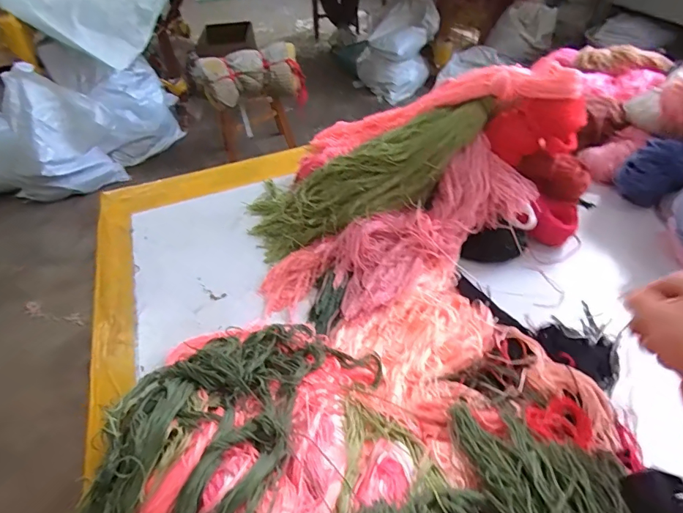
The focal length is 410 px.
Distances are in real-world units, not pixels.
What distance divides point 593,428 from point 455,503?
15.9 cm

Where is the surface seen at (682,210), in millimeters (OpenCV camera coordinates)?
(409, -55, 490)

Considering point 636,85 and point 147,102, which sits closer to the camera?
point 636,85

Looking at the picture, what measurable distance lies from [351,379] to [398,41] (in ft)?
7.423

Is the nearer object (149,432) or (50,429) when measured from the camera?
(149,432)

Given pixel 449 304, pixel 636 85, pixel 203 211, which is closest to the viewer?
pixel 449 304

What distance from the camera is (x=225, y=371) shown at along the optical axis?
0.392 m

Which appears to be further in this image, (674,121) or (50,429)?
(50,429)

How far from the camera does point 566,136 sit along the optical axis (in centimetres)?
49.0

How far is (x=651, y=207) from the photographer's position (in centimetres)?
60.3

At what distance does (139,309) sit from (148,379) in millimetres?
127

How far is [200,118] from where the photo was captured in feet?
7.409

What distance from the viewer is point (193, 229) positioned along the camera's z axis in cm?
62.2

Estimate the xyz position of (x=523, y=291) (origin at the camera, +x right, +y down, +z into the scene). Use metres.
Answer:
(0.226, 0.043, 0.508)

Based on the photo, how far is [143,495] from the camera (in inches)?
12.49

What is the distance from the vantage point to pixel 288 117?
6.619ft

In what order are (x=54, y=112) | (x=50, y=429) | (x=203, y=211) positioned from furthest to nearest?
(x=54, y=112) > (x=50, y=429) > (x=203, y=211)

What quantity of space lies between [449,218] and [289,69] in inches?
56.66

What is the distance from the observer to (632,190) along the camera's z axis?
1.933ft

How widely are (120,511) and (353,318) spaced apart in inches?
10.53

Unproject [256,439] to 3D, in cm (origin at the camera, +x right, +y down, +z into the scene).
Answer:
(-6.9, 15.0, 33.7)

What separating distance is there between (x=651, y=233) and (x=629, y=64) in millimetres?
399

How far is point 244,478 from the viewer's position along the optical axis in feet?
0.991
